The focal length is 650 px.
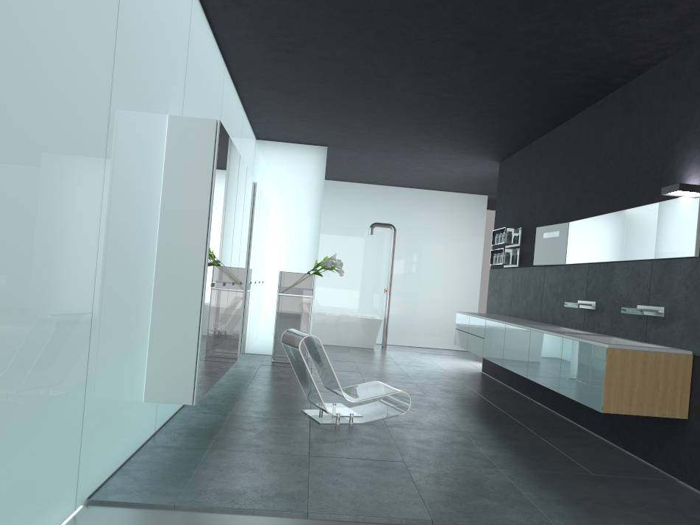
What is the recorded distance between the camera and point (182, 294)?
16.5ft

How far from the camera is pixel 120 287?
4.19 meters

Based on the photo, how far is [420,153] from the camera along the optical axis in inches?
455

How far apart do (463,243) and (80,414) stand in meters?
12.8

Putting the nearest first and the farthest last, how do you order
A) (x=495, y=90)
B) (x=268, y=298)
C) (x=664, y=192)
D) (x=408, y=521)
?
(x=408, y=521) → (x=664, y=192) → (x=495, y=90) → (x=268, y=298)

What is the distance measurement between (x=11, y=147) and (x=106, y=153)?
1.15 meters

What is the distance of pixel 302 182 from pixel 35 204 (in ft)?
29.0

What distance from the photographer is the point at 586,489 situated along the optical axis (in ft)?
15.9

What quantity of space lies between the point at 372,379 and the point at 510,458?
420cm

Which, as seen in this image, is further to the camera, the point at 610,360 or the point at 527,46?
the point at 527,46

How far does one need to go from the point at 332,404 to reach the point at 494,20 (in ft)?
13.5

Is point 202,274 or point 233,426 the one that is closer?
point 202,274

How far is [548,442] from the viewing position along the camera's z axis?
20.9ft

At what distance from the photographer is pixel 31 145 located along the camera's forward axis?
2761 mm

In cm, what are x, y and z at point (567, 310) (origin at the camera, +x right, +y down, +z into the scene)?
(268, 59, 799)

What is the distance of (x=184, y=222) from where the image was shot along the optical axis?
506 cm

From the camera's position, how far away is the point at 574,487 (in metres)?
4.88

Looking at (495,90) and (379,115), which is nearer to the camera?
(495,90)

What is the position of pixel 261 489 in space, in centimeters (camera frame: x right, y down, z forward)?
(-58, 149, 426)

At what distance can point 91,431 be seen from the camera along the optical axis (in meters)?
3.82

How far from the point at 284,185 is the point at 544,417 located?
611 centimetres

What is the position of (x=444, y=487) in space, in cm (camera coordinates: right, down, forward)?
(68, 161, 461)

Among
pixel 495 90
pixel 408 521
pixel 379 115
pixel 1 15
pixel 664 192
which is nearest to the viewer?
pixel 1 15
